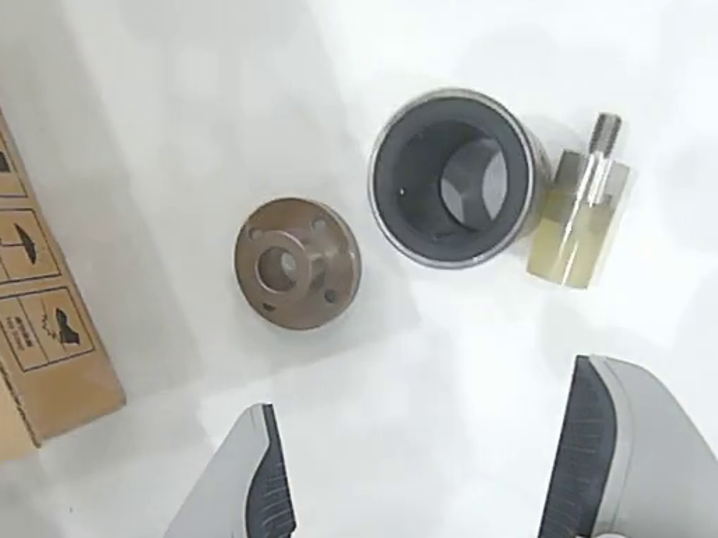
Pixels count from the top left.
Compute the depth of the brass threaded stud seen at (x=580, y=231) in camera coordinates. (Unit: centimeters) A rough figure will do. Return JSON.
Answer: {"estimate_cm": 25}
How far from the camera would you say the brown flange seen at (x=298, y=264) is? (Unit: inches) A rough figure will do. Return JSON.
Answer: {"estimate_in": 11}
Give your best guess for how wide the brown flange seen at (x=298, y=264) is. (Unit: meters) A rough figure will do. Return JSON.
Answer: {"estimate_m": 0.06}
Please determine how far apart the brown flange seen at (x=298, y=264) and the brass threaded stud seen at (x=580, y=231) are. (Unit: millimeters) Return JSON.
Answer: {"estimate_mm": 114}
